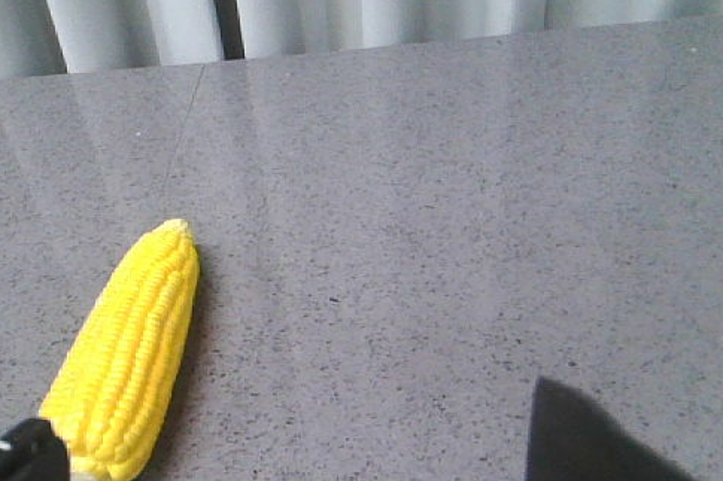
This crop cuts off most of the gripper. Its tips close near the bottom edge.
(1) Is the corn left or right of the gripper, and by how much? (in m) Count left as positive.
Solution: 0.079
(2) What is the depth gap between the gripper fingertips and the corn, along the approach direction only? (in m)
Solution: 0.171
